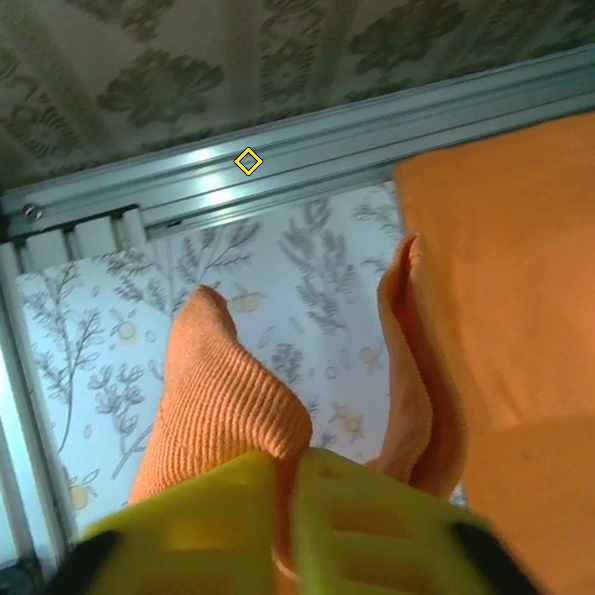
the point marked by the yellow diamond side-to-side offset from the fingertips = 2 centimetres left
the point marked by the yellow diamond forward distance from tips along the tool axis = 25 centimetres
